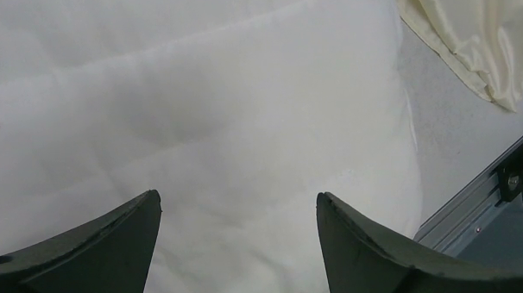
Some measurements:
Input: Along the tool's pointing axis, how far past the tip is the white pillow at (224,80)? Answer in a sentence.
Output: Looking down the gripper's axis, the fingertips are behind the white pillow at (224,80) by 3.4 in.
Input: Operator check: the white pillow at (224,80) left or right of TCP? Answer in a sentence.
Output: With respect to the fingers, the white pillow at (224,80) is located on the left.
